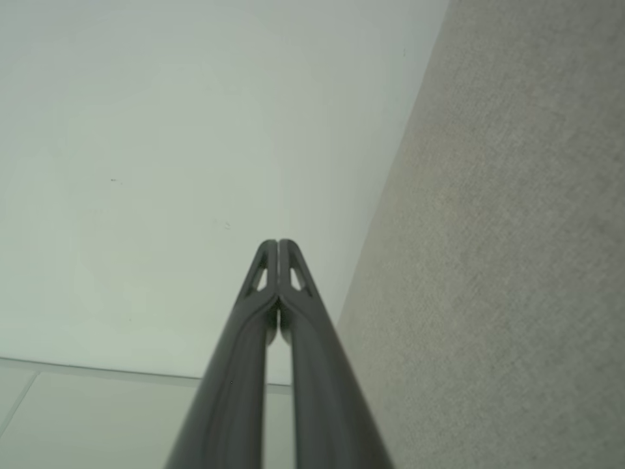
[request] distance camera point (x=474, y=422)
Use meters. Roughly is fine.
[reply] Its depth is about 0.21 meters.
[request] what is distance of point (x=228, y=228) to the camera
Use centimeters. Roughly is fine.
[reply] Around 69 centimeters.
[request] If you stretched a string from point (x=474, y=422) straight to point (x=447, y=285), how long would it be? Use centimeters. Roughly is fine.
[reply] The distance is about 9 centimeters.
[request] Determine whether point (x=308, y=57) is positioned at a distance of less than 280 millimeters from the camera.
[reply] No
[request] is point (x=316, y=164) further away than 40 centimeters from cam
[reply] Yes
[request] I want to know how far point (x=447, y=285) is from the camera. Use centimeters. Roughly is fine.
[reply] Close to 25 centimeters.
